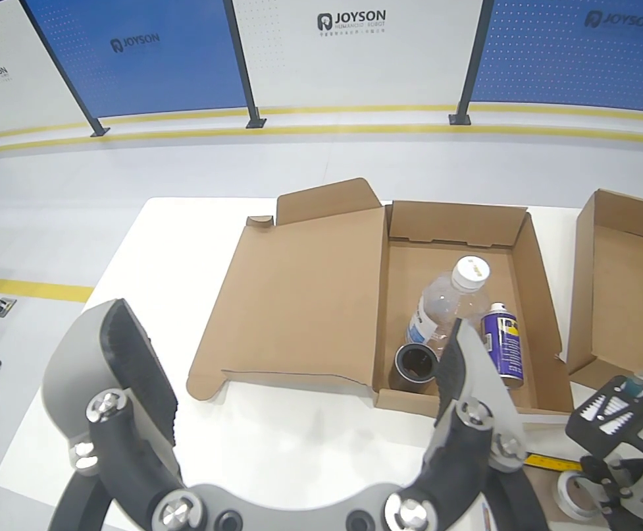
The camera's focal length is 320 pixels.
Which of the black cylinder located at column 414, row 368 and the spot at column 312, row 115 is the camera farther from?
The more distant is the spot at column 312, row 115.
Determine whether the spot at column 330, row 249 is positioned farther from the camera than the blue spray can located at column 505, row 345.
Yes.
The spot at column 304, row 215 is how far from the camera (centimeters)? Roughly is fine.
Looks like 58 cm.
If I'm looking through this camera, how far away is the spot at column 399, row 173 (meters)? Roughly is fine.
About 2.00 m.
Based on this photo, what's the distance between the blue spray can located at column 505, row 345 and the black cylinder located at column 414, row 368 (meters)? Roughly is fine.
The distance is about 0.12 m.
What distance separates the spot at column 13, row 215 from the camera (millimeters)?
Its depth is about 2071 mm.
